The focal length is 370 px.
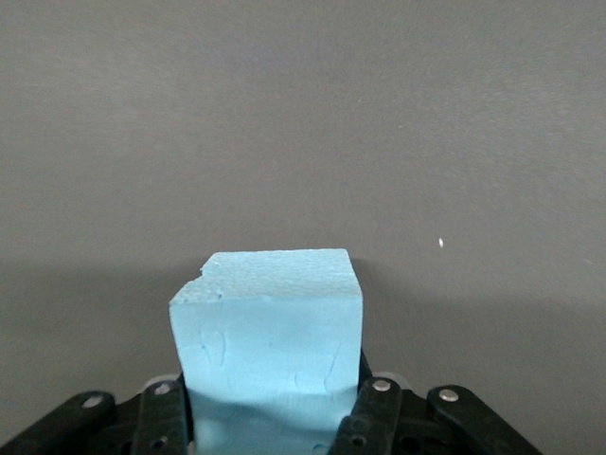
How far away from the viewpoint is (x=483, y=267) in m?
0.182

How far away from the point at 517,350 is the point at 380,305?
0.240ft

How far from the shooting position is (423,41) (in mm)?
176

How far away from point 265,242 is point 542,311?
14.3 cm

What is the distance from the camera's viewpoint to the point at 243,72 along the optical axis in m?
0.181

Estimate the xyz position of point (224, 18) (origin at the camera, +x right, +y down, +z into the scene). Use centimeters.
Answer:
(-4.0, -10.5, 18.0)

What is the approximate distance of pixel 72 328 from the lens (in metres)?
0.198

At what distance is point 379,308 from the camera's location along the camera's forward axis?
18.7 centimetres

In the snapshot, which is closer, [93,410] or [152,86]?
[93,410]

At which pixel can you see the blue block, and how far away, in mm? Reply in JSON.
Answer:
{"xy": [268, 352], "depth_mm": 110}

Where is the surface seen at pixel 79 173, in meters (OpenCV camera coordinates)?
(-0.119, -0.030, 0.191)

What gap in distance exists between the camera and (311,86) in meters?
0.180

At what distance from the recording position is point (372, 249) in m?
0.185

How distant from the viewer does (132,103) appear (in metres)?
0.186

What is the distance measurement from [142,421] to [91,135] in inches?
6.00

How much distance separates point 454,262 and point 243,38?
153 millimetres

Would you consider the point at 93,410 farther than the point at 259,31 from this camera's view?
No

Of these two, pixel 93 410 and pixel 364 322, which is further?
pixel 364 322
